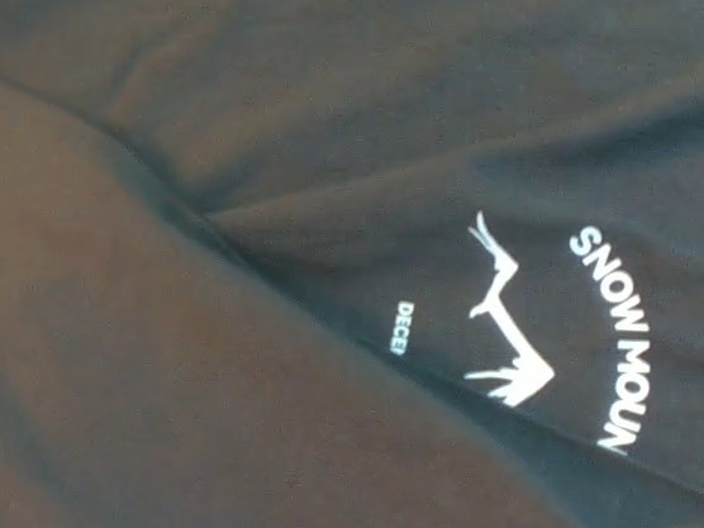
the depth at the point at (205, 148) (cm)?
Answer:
35.8
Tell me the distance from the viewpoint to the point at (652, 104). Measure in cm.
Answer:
34.4
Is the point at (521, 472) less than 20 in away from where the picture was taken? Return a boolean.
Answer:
True
